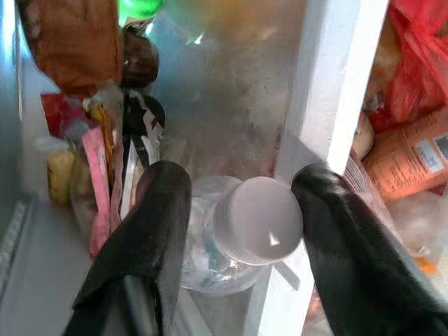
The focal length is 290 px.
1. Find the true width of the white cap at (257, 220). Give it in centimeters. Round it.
3cm, roughly.
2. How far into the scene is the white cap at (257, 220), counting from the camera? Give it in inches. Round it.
Depth: 4in.
